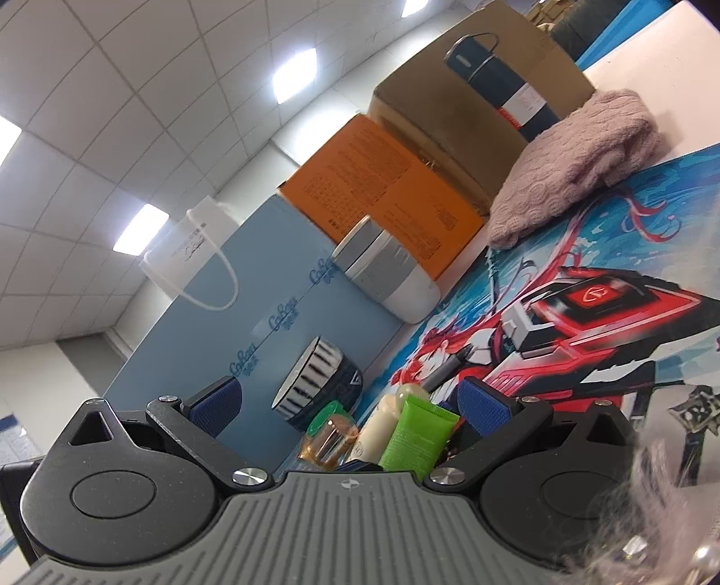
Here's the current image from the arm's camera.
Q1. does the green tube sit further than 0.3m away from the lens
Answer yes or no.
A1. no

Q2. At which pixel can you see the cream bottle, and how far away, in m?
A2. (x=380, y=428), 0.226m

